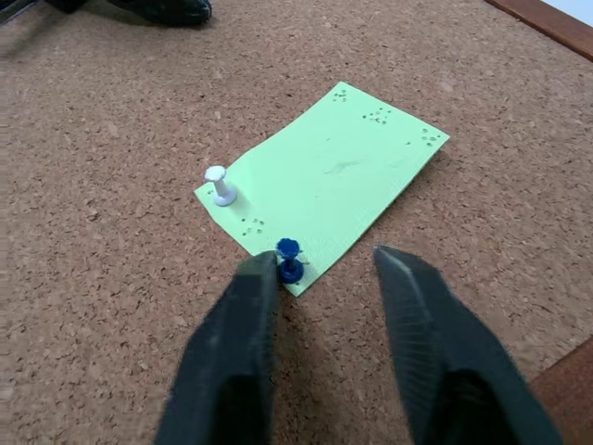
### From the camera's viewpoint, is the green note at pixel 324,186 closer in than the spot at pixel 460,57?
yes

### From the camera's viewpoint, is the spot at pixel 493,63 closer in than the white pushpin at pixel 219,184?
no

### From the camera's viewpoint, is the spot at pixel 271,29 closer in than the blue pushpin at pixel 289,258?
no

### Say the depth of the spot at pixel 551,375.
around 0.089 m

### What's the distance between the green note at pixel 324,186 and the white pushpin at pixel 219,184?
around 0.035 m

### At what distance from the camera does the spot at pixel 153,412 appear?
around 0.088 m

